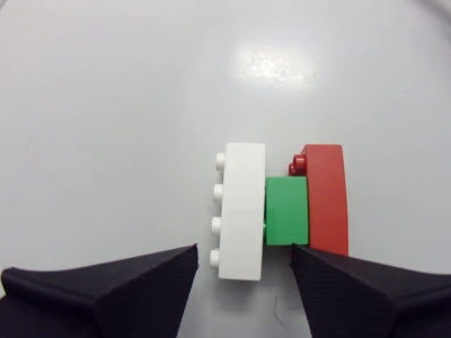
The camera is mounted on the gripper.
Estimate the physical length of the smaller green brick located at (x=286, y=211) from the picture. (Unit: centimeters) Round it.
3 centimeters.
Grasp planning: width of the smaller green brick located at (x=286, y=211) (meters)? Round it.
0.02 meters.
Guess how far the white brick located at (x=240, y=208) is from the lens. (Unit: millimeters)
115 millimeters.
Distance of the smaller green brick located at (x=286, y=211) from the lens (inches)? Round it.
4 inches.
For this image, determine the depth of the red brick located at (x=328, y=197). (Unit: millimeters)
113 millimeters.
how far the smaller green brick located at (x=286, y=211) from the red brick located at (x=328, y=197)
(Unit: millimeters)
20 millimeters.
